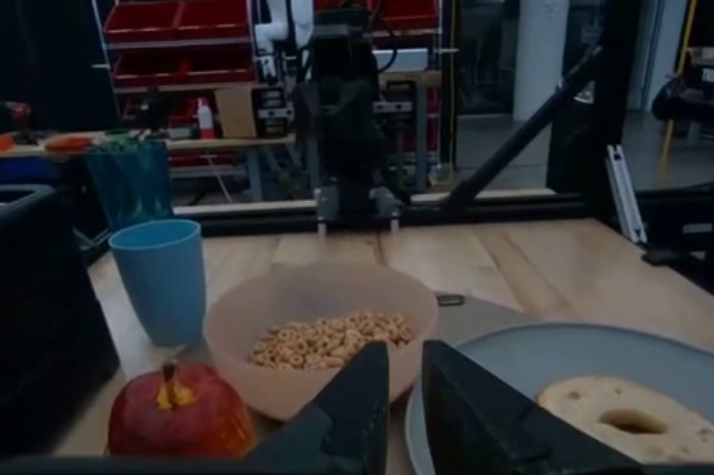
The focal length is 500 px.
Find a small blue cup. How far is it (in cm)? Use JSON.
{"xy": [158, 255], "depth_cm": 41.7}
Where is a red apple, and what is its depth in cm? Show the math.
Pixel: (178, 416)
Endpoints: (113, 407), (246, 412)
Size in the image = sqrt((246 - 113)^2 + (412 - 407)^2) = 133 px
Actual size ≈ 6.8 cm
Depth = focal length * actual size / size in the image = 500 * 6.8 / 133 = 25.6 cm
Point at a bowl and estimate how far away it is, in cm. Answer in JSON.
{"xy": [301, 293], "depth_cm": 44.1}
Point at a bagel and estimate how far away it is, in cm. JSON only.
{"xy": [618, 411], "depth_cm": 32.1}
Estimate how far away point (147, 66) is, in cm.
403.5
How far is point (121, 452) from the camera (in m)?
0.247
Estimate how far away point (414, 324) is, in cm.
39.0
